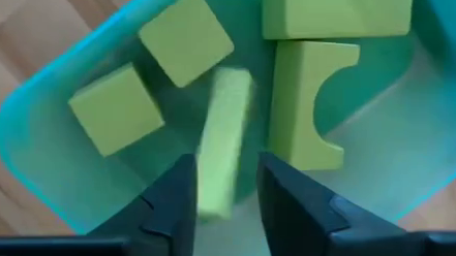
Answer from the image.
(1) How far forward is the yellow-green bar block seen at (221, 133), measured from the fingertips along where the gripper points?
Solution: 2.8 cm
